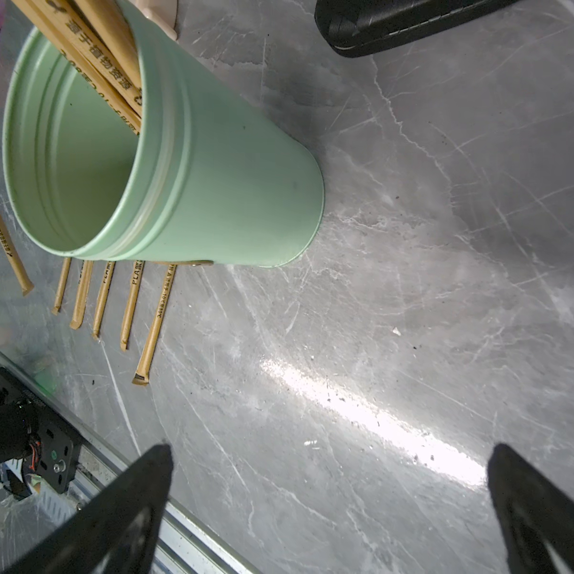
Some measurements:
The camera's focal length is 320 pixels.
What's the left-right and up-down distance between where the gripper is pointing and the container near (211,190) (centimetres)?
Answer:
5.2 to the left and 5.6 up
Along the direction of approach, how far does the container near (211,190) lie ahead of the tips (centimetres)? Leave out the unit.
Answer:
8.9
